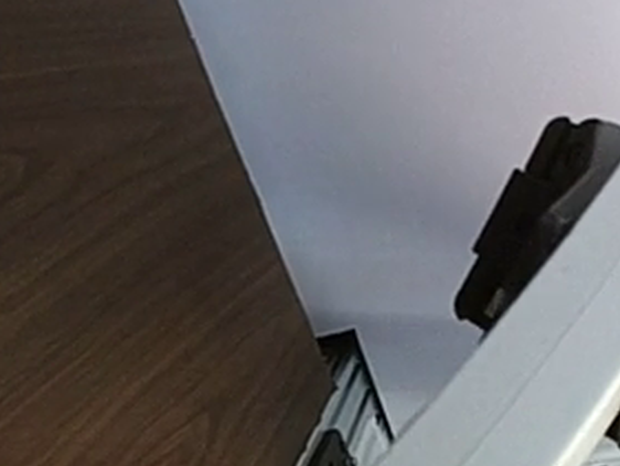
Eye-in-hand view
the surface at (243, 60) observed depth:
25.3 inches
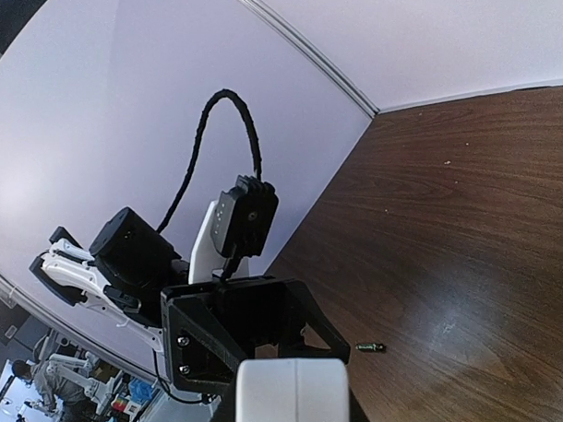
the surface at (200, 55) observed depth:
28.2 inches
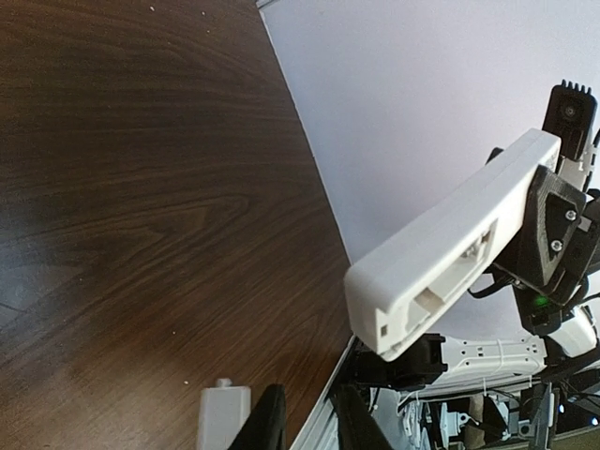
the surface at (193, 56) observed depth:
13.1 inches
